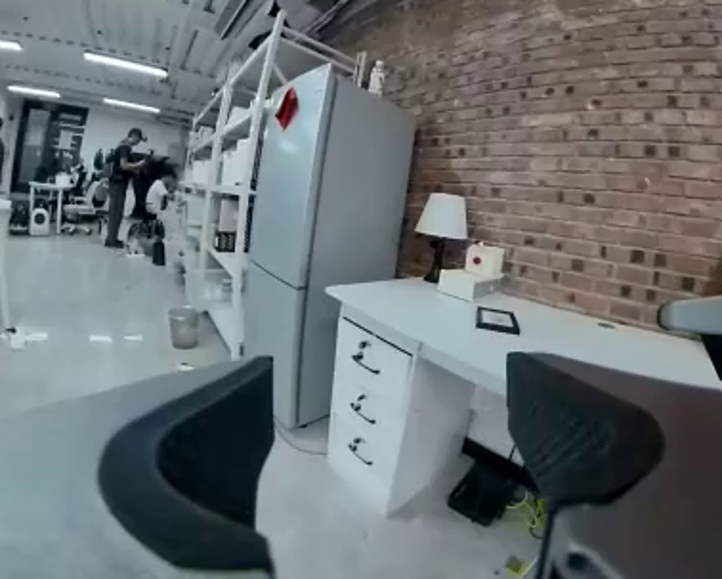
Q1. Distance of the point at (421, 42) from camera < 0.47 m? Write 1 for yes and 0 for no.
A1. 0

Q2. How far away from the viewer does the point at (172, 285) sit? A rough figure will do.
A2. 270 cm

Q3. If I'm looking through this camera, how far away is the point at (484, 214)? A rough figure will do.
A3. 108 cm

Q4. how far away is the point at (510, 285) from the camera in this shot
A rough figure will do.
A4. 104 cm

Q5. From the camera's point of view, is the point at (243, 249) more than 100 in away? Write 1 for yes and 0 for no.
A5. 0

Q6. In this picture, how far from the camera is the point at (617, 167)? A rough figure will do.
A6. 67 cm

